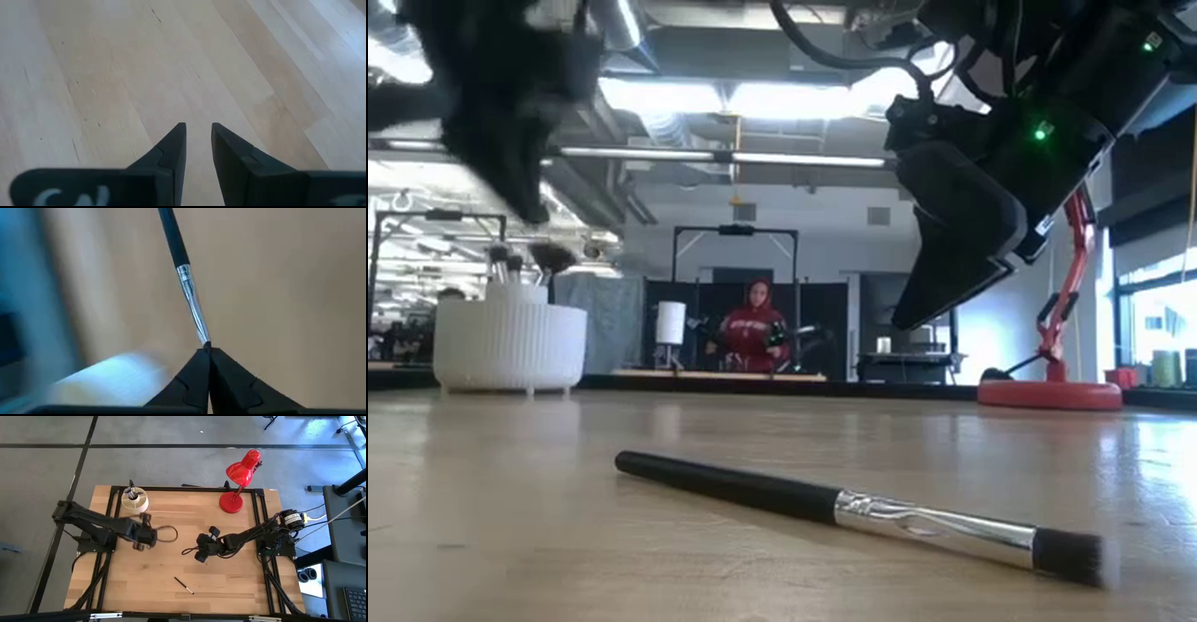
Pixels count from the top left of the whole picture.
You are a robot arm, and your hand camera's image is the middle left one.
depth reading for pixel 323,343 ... 0.201 m
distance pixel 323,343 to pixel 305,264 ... 0.070 m
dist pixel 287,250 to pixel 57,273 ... 0.337 m
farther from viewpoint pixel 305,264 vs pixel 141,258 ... Pixel 141,258
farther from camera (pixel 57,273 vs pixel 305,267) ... Pixel 57,273
